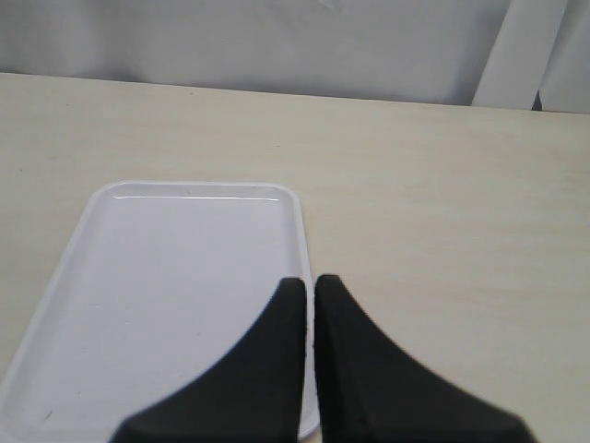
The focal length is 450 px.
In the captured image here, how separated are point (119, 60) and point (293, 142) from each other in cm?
31.0

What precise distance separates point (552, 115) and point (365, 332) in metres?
0.74

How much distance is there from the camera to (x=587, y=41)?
0.64m

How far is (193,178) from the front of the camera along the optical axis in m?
0.49

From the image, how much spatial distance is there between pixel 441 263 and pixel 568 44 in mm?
434

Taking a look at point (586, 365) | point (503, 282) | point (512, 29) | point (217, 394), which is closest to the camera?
point (217, 394)

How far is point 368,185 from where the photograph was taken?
512 mm

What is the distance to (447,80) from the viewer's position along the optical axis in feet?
2.26

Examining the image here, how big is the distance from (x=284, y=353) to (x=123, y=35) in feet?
2.24

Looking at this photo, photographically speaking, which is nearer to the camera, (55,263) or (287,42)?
(55,263)

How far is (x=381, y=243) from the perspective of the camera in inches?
17.02

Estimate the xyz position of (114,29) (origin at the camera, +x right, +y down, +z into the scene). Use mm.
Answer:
(-254, -247, 652)

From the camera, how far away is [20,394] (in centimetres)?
28.8

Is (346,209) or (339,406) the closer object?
(339,406)

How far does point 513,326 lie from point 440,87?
0.43 m

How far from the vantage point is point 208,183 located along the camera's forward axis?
47.2cm

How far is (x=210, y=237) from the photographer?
0.42 m

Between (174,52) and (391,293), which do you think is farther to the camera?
(174,52)

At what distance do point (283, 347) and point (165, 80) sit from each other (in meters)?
0.68

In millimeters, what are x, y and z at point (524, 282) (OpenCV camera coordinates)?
(204, 71, 406)

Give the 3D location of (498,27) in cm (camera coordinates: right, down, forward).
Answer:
(28.6, -24.6, 64.1)

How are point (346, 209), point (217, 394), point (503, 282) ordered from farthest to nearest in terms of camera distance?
point (346, 209) > point (503, 282) > point (217, 394)

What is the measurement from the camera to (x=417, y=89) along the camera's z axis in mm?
703
